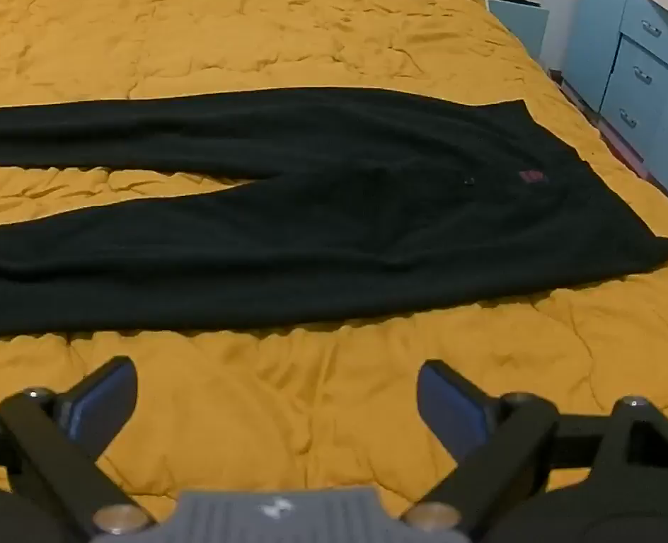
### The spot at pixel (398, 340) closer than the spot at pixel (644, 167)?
yes

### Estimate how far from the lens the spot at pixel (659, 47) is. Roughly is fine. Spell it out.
one hundred forty-six centimetres

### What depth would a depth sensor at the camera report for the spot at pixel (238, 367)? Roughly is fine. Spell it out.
thirty-four centimetres

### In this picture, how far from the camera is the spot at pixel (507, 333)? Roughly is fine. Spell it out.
thirty-seven centimetres

